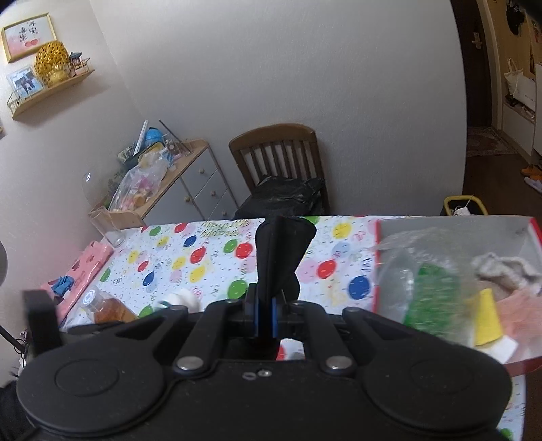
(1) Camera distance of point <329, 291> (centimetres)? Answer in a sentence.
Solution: Seen from the camera, point <329, 291> lies at a depth of 40.9 cm.
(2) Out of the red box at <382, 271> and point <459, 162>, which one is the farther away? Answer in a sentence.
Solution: Comparing how far the red box at <382, 271> and point <459, 162> are from the camera, the farther is point <459, 162>.
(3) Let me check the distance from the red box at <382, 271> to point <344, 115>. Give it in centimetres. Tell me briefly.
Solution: Straight-line distance, the red box at <382, 271> to point <344, 115>: 92.2 cm.
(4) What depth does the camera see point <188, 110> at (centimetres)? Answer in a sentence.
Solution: From the viewpoint of this photo, point <188, 110> is 114.2 cm away.
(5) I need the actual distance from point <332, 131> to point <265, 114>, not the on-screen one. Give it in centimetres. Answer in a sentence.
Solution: The segment joining point <332, 131> and point <265, 114> has a length of 31.7 cm.
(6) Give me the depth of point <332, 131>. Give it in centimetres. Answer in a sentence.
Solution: The camera sees point <332, 131> at a depth of 105.6 cm.
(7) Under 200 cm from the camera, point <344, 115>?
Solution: yep
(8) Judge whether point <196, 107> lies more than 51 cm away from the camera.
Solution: yep
